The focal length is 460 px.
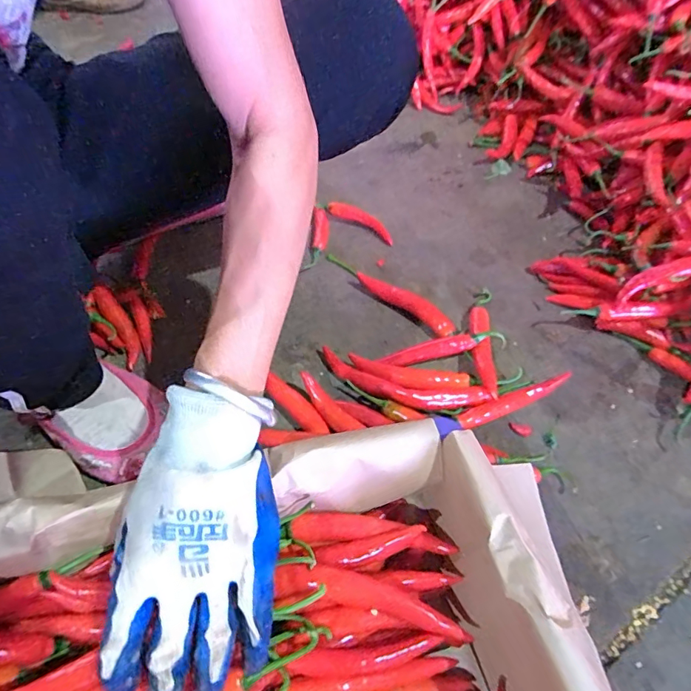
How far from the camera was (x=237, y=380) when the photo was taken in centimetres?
28.6

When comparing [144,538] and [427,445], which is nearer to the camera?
[144,538]

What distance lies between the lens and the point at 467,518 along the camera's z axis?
1.051 ft

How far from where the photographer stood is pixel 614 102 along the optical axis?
0.673 metres

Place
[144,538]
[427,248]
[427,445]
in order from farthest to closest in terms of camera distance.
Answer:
[427,248] > [427,445] > [144,538]

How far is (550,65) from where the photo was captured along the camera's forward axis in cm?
77.6

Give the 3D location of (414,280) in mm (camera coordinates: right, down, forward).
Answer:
(90, -85, 604)

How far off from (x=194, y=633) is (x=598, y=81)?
840 millimetres

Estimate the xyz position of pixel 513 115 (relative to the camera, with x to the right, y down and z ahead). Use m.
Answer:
(0.278, -0.383, 0.770)

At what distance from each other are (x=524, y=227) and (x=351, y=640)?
56.5 cm

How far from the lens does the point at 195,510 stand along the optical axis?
0.857 feet

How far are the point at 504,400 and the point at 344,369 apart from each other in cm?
16.9

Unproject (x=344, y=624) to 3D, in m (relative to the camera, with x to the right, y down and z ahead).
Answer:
(-0.001, 0.196, 0.325)

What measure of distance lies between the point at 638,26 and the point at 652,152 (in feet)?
0.653

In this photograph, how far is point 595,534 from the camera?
1.386 feet

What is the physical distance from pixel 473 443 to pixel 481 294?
0.297 meters

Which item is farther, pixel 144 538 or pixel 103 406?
pixel 103 406

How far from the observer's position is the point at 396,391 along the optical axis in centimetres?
47.8

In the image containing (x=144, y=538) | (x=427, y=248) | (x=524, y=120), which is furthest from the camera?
(x=524, y=120)

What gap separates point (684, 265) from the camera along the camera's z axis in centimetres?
51.5

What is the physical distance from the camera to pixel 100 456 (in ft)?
1.387

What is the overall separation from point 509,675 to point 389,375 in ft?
0.879

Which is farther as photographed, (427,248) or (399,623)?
(427,248)
